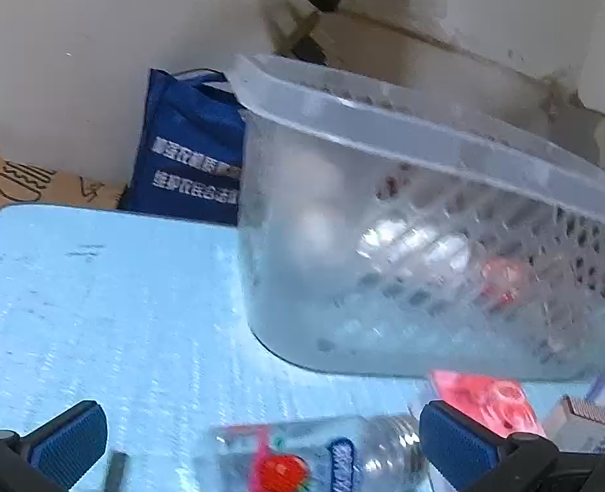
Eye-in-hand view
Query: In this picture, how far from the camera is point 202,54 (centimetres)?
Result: around 94.7 centimetres
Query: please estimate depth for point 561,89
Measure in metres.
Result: around 1.263 metres
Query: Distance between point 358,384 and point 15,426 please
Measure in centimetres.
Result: around 16.2 centimetres
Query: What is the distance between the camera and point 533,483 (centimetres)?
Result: around 7.7 centimetres
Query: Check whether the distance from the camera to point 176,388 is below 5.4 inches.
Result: no
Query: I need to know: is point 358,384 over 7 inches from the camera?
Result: yes
